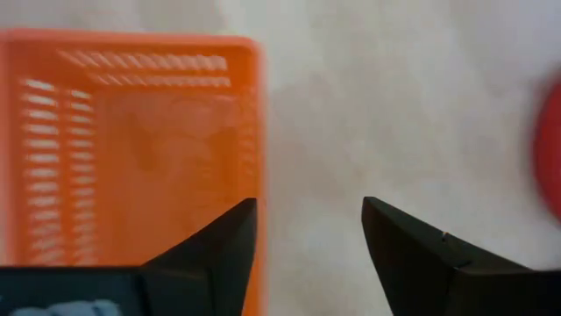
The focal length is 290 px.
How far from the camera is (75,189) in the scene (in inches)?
6.10

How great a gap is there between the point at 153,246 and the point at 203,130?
3.16 inches

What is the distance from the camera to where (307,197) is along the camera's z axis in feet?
0.62

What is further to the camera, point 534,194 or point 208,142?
point 534,194

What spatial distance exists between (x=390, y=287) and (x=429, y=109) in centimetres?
15.2

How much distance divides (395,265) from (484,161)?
17.0cm

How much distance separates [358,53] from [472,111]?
0.09 m

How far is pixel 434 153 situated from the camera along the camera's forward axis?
0.652 feet

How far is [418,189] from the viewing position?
0.20 metres

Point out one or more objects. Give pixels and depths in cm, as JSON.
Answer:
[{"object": "tilted orange basket", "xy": [131, 148], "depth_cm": 17.5}]

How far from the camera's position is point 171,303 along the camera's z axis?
42 mm

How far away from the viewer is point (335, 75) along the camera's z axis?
0.616 feet

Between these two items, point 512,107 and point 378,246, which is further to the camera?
point 512,107

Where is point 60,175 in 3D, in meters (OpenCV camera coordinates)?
(-0.113, 0.008, 0.144)

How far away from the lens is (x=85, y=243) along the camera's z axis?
0.538 feet

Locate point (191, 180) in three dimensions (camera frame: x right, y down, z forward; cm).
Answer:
(-5.7, 1.3, 18.0)

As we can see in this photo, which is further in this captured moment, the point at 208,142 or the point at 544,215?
the point at 544,215

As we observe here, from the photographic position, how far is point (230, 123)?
18.1 cm
